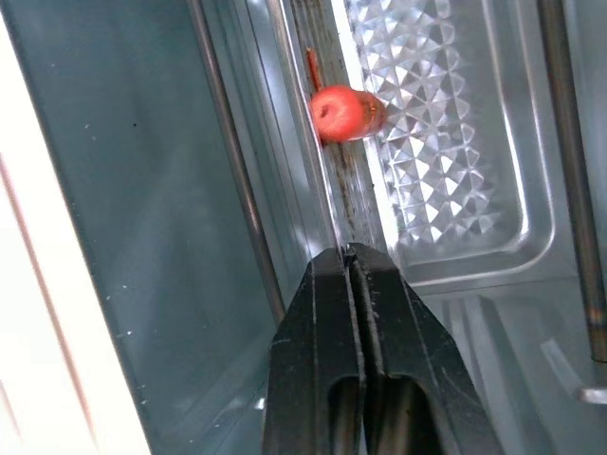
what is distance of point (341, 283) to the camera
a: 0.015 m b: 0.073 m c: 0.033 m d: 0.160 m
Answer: b
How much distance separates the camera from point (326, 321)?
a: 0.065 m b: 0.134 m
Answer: a
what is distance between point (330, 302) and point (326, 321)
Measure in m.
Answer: 0.004 m
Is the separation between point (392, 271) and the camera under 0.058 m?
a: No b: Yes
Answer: a
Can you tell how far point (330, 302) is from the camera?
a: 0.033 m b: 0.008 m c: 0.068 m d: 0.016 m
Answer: c
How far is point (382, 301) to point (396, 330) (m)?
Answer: 0.006 m
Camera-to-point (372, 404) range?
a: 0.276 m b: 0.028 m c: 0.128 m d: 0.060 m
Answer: d
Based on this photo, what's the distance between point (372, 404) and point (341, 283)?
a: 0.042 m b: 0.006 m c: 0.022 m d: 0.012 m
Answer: c
